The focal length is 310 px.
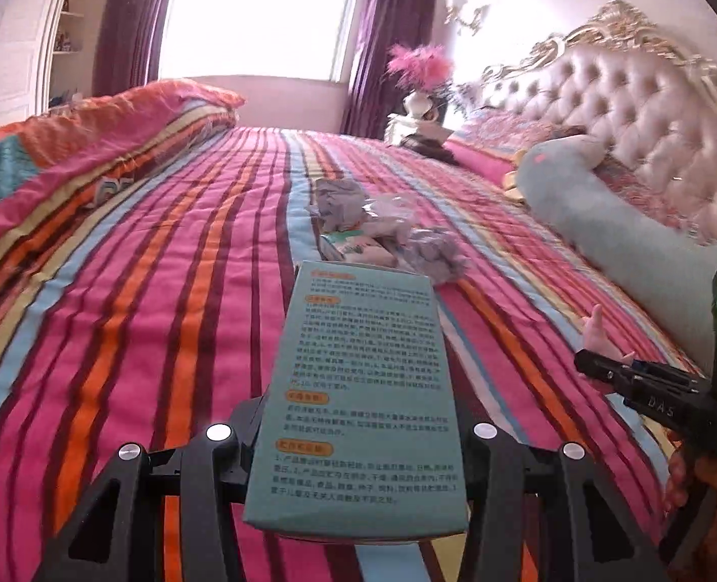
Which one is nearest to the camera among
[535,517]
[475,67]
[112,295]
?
[535,517]

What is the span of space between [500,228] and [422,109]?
1.575m

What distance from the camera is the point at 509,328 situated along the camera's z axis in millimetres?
284

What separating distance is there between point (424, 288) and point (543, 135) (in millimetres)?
1183

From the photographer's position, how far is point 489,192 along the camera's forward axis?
0.858 m

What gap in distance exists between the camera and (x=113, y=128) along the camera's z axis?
1.244 feet

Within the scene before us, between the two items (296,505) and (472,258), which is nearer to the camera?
(296,505)

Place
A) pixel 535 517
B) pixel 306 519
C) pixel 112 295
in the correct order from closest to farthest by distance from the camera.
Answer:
pixel 306 519 < pixel 535 517 < pixel 112 295

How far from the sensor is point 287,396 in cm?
6.8

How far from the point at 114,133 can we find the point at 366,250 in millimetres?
522

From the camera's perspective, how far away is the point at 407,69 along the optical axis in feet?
5.006

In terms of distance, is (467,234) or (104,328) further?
(467,234)

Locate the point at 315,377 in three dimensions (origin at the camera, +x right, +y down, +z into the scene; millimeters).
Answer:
(-10, 20, 71)

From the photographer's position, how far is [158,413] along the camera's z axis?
0.469 feet

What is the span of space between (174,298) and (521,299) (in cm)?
36.4

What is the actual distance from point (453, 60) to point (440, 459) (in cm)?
227.9

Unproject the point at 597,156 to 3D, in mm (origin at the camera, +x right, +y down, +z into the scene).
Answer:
(733, -417, 672)

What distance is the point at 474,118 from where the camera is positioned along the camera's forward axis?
49.63 inches

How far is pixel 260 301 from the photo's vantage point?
244mm

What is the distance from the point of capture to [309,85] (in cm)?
211.9

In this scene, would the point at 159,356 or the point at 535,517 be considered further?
the point at 159,356

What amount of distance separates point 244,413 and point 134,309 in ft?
0.626

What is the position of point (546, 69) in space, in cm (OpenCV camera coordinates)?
(81.6, -96.4, 89.8)
